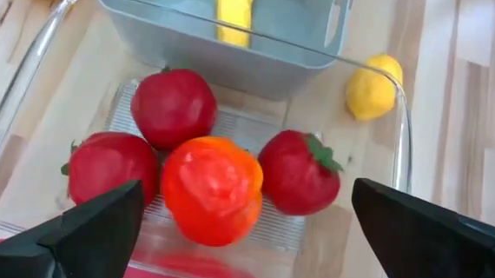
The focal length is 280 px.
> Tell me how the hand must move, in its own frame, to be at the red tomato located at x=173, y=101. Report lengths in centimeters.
Estimate: 4.7 cm left, 1.6 cm up and 10.4 cm forward.
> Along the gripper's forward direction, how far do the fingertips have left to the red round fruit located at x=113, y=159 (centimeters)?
8.0 cm ahead.
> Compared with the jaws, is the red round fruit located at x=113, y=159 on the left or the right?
I'm going with left.
